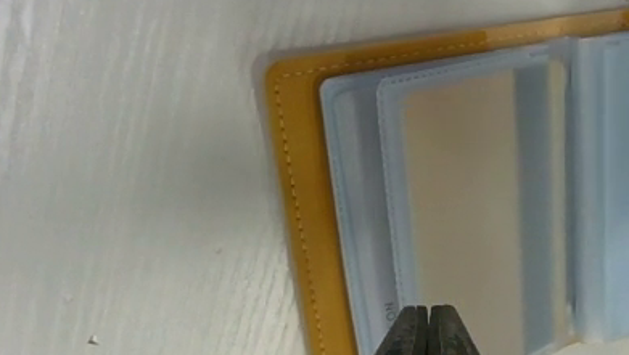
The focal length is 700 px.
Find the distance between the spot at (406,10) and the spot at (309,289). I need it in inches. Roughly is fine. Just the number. 3
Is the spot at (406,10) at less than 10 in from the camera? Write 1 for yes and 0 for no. 1
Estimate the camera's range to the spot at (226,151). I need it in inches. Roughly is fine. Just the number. 7
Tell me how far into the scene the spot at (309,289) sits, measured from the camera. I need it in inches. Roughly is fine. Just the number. 7
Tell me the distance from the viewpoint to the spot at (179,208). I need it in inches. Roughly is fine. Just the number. 7
